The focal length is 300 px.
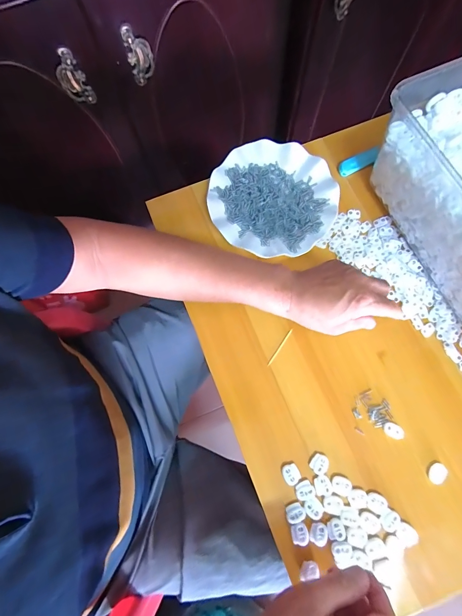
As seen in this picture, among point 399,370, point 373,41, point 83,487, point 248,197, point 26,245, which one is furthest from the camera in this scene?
point 373,41

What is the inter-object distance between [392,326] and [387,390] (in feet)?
0.274

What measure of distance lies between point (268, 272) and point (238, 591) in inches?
16.73

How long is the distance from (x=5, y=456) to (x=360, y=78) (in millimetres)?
921

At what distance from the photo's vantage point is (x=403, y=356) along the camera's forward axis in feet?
1.276

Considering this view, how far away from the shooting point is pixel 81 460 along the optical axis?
288mm

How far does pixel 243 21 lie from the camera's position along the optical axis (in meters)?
0.541

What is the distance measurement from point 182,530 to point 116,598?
11.7 centimetres

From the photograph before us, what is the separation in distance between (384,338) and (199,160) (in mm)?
679

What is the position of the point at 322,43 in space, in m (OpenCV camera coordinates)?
(0.170, -0.491, 0.558)

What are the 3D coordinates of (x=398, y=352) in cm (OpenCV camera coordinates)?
(21.8, 5.7, 39.0)

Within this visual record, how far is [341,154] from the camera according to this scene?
0.505 meters

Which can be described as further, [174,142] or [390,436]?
[174,142]

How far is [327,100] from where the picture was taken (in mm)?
738

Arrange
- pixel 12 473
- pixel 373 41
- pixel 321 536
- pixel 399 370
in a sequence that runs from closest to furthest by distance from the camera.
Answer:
pixel 12 473
pixel 321 536
pixel 399 370
pixel 373 41

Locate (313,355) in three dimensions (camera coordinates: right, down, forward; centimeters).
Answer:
(11.0, 6.4, 40.1)

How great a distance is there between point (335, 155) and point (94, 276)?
1.434 ft

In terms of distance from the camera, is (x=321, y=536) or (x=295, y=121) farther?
(x=295, y=121)

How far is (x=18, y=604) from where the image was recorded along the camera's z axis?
199 mm

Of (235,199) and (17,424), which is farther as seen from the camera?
(235,199)

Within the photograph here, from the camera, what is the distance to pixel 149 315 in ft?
1.625

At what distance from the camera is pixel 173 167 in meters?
0.826

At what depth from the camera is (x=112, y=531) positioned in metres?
0.315
